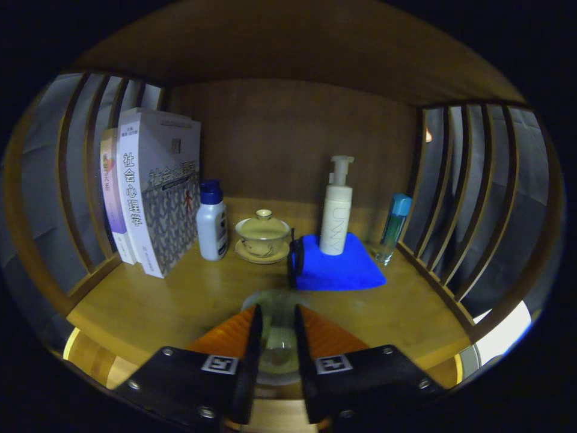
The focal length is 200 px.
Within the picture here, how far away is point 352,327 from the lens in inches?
7.23

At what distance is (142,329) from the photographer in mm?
136

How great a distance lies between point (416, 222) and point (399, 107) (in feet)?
0.93

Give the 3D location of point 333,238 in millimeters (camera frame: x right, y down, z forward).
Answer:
(73, 40, 311)

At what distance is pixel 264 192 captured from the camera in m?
0.37

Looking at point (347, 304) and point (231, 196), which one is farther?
point (231, 196)

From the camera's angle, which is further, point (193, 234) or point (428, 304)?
point (193, 234)

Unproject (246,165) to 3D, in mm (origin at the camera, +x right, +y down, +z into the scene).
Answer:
(-77, -110, 352)

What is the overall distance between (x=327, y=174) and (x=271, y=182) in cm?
10.8

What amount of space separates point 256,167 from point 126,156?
23.4 cm

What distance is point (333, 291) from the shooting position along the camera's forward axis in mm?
246

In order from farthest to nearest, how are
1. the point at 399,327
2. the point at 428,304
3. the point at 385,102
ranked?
the point at 385,102
the point at 428,304
the point at 399,327

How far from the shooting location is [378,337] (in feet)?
0.54

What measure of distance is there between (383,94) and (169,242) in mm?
489

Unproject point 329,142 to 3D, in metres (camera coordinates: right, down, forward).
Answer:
(0.076, -0.158, 0.337)

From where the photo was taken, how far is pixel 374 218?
15.63 inches

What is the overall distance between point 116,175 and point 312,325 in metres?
0.29

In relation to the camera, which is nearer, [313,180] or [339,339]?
[339,339]

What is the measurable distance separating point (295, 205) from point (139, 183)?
10.98 inches

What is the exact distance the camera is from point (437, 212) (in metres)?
0.27

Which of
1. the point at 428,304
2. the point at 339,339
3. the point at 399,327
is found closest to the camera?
the point at 339,339

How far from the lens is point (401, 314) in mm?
196

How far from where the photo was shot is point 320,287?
248 millimetres
